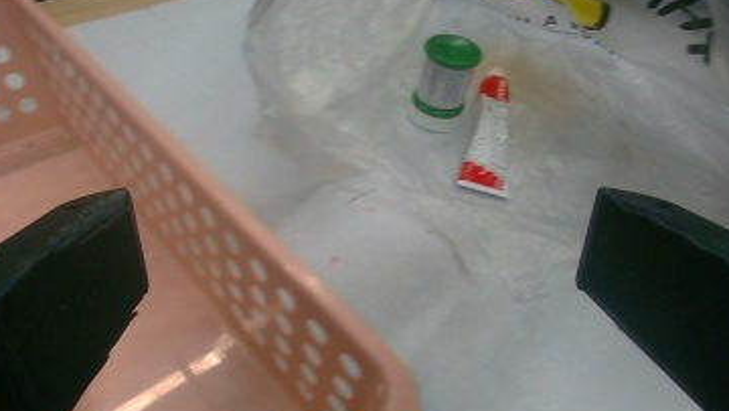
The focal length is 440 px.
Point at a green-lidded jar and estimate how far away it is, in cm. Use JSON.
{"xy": [454, 55], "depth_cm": 28.7}
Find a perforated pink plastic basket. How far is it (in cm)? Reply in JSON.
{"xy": [252, 383], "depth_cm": 19.0}
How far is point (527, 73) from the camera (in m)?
0.375
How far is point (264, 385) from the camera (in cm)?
19.0
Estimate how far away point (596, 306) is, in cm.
23.6
